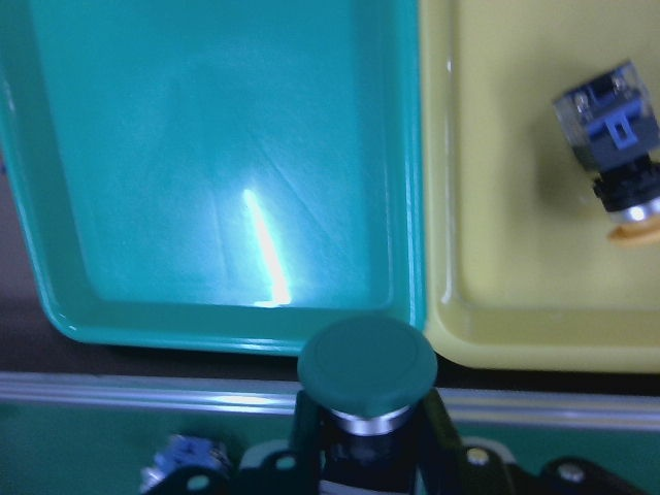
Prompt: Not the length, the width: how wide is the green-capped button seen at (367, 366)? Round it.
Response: 4 centimetres

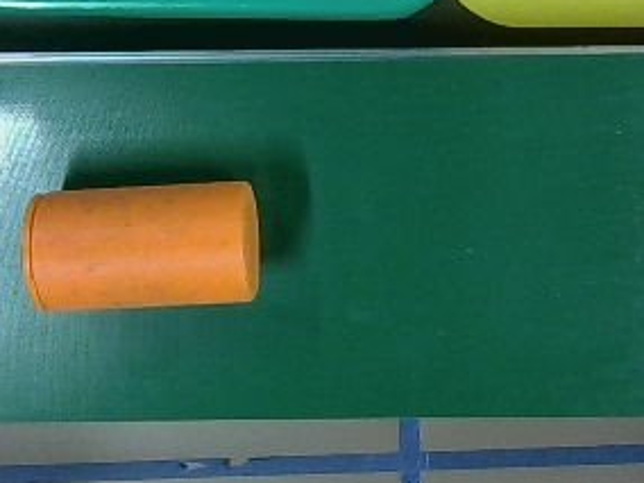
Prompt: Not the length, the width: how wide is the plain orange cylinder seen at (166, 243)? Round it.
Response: 4 centimetres

